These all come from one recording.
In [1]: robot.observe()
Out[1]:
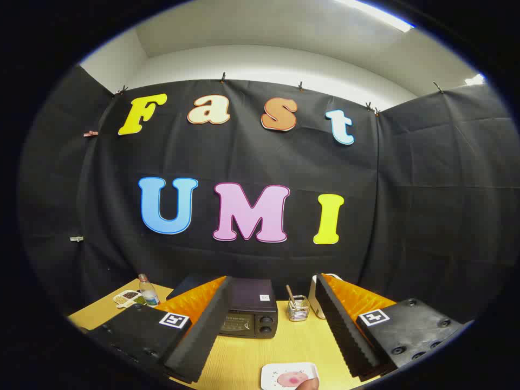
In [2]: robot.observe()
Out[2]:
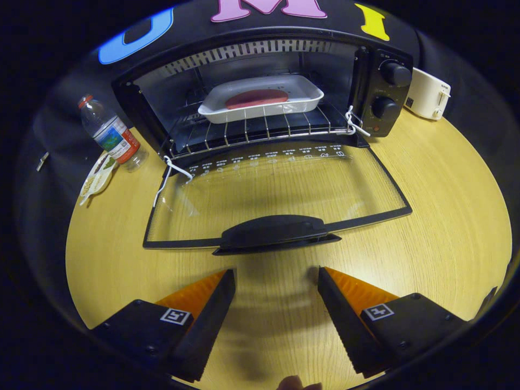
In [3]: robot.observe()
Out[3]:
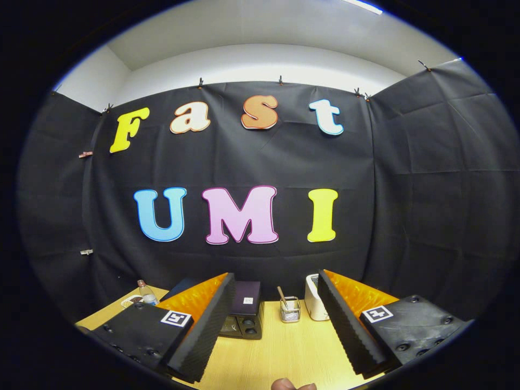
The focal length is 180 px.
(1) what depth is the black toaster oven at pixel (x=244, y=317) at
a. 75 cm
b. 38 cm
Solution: b. 38 cm
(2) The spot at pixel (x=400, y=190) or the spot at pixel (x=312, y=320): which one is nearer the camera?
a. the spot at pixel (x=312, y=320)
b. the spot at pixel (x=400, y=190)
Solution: a. the spot at pixel (x=312, y=320)
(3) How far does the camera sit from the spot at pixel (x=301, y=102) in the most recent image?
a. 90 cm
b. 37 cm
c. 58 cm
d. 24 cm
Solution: a. 90 cm
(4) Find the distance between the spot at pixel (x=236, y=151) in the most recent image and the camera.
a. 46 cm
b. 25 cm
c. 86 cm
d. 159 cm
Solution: c. 86 cm
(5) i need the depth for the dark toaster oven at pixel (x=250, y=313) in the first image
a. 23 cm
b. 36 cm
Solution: b. 36 cm
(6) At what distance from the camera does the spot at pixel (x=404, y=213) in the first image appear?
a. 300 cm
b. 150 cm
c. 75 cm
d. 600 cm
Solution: c. 75 cm
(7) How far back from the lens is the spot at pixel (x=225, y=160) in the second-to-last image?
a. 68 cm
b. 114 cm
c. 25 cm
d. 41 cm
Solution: c. 25 cm
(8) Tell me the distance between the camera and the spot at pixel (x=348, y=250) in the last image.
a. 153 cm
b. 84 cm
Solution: b. 84 cm
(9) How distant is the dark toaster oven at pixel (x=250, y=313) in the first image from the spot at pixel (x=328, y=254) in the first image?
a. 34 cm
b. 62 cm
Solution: b. 62 cm
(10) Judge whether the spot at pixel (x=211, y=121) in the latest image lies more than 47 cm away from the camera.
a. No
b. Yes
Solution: b. Yes
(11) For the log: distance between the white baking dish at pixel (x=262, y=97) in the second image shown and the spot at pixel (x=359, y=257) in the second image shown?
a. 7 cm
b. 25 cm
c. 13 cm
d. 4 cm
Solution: b. 25 cm
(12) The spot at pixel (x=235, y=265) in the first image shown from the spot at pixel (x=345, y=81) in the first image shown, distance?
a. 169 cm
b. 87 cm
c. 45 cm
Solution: a. 169 cm
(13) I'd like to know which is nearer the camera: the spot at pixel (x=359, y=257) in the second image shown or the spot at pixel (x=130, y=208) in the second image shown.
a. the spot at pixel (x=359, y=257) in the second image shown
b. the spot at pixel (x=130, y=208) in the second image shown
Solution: a. the spot at pixel (x=359, y=257) in the second image shown
